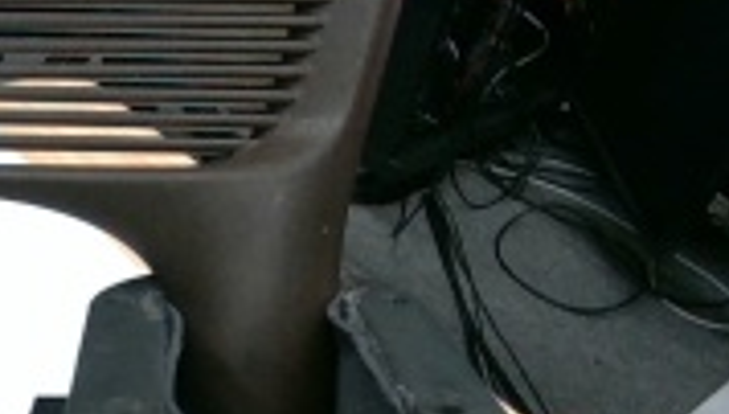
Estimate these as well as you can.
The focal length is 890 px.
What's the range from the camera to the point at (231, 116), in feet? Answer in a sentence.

It's about 0.3 feet away.

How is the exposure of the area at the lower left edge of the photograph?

The area at the lower left is overexposed and appears almost pure white.

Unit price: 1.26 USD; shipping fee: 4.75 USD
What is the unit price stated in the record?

The stated unit price is 1.26 USD.

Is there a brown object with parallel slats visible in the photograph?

Yes, there is.

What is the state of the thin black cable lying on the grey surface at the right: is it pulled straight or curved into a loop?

The thin black cable is curved into a loose loop.

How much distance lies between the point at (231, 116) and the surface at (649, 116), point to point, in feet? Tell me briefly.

Straight line: 5.3 feet.

